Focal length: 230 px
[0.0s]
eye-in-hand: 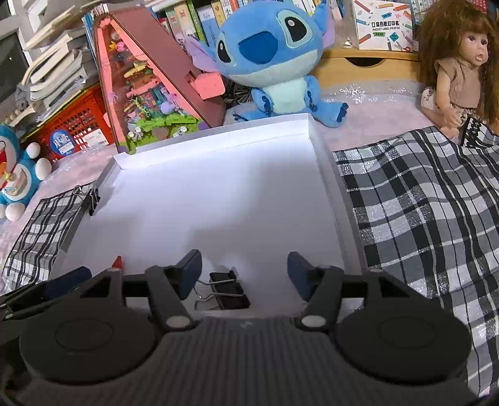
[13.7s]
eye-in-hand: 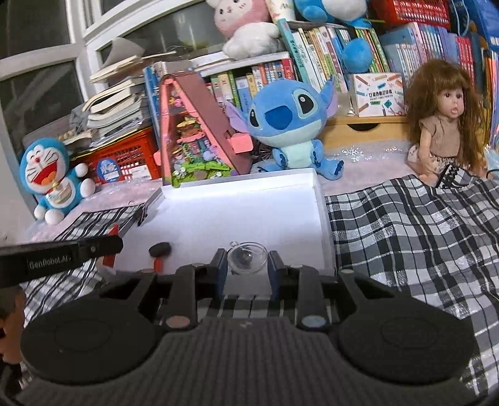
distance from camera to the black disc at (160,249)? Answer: About 12.0 inches.
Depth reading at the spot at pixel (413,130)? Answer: Roughly 15.0 inches from the viewpoint.
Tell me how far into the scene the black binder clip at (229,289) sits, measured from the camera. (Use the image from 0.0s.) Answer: Roughly 6.5 inches from the viewpoint.
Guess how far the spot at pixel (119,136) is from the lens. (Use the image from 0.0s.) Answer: Close to 13.0 inches.
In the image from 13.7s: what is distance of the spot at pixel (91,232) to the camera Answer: Roughly 16.0 inches.
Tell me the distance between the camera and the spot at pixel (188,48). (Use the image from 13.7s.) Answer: Looks like 26.8 inches.
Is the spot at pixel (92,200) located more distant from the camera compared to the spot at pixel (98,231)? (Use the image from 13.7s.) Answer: yep
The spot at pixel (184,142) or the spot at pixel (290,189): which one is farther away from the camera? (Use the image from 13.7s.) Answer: Probably the spot at pixel (184,142).
